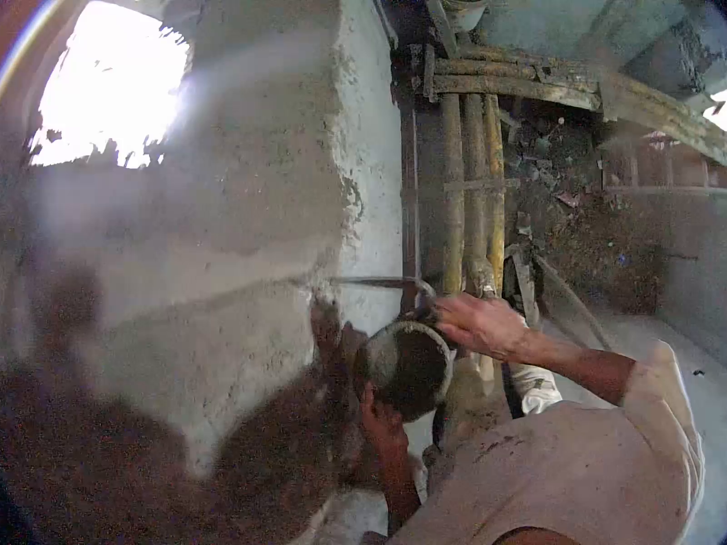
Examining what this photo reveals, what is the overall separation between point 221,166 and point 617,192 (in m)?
3.66

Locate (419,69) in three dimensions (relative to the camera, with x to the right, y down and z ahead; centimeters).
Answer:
(24.9, -99.5, 108.3)

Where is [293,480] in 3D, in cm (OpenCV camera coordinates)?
(-17.4, 48.1, 50.5)

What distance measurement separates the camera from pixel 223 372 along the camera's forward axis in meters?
0.35

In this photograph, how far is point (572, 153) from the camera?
2217 millimetres

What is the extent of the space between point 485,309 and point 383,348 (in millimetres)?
380

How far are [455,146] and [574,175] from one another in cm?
212.6

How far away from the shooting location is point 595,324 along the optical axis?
1.40 m

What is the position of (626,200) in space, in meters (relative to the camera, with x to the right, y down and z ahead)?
(3.018, -0.869, 2.069)

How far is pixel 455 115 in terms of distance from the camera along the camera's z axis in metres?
1.18

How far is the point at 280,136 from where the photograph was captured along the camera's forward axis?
1.447ft

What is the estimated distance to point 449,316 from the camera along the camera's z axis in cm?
38.8

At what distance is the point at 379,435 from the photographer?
2.412 feet

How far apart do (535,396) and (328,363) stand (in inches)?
19.88

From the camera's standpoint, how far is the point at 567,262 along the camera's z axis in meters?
2.40

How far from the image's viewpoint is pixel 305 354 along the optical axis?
0.60 metres

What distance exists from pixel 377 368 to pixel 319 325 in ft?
0.63
